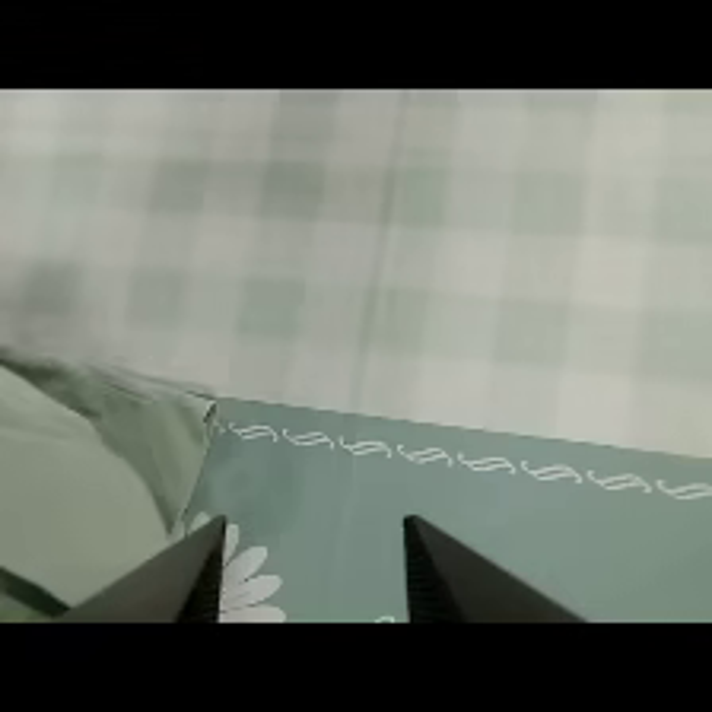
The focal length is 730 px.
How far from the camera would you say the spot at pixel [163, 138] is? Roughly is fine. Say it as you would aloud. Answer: five hundred four millimetres
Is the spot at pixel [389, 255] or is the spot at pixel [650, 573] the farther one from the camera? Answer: the spot at pixel [389, 255]
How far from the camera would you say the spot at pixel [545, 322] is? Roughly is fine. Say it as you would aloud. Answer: four hundred twenty-one millimetres
